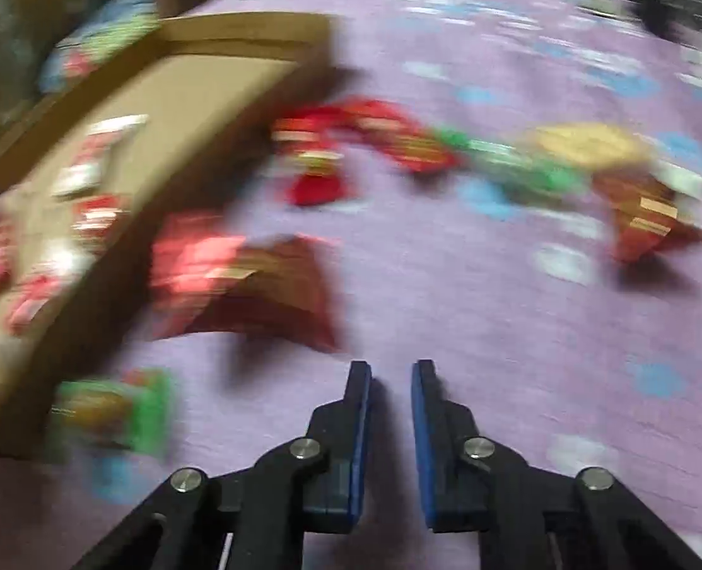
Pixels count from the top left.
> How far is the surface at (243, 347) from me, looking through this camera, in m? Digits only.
0.14
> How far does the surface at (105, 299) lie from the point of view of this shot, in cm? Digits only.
13
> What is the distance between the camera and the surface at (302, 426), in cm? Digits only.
12
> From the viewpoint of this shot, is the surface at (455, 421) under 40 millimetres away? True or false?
False
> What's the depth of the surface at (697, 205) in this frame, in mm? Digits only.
143
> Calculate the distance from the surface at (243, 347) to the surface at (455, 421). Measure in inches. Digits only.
3
